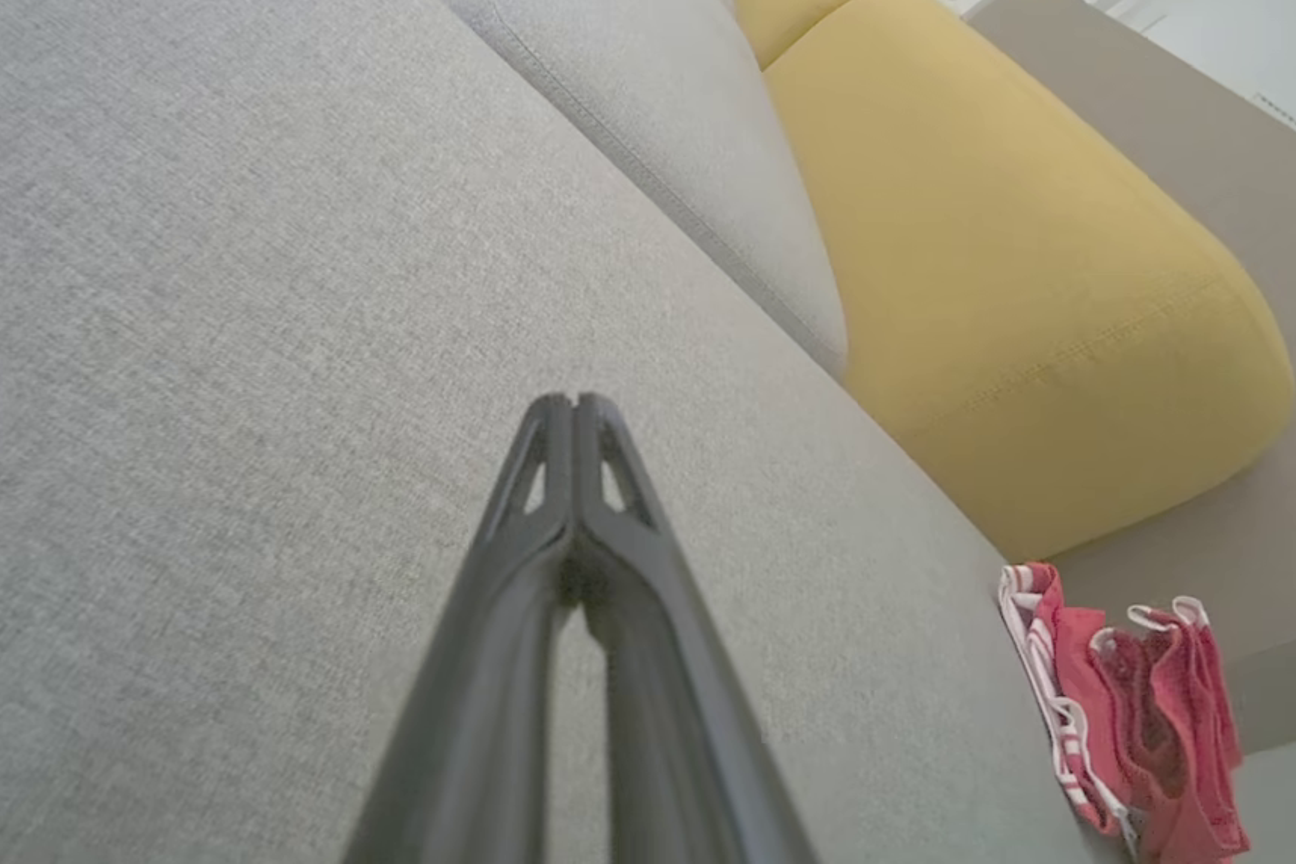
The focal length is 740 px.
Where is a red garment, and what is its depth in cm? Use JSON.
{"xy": [1129, 685], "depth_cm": 45.1}
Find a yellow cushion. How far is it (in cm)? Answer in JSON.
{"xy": [1068, 352], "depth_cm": 69.7}
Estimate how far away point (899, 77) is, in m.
1.175
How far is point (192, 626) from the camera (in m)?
0.149
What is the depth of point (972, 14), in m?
1.740
